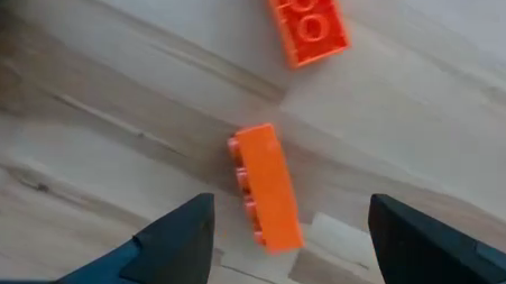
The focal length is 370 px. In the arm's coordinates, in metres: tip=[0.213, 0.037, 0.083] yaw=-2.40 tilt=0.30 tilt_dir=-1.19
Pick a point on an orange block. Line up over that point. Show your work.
Orange block: at (254, 144)
Going straight down, the gripper lands at: (271, 177)
Offset right in the image ≈ -0.008 m
Offset up in the image ≈ 0.016 m
Image right, in the arm's axes = (cos(yaw), sin(yaw)) = (cos(-2.40), sin(-2.40)) = (-0.737, -0.675)
Image up, in the arm's axes = (-sin(yaw), cos(yaw)) = (0.675, -0.737)
Move = offset right × image right + offset up × image up = -0.008 × (-0.737, -0.675) + 0.016 × (0.675, -0.737) = (0.017, -0.006) m
Goal = tip + move = (0.213, 0.037) + (0.017, -0.006) = (0.230, 0.031) m
Distance to move = √(0.017² + (-0.006)²) = 0.018 m
Lined up before moving (within 0.02 m)? 0.018 < 0.02, so yes
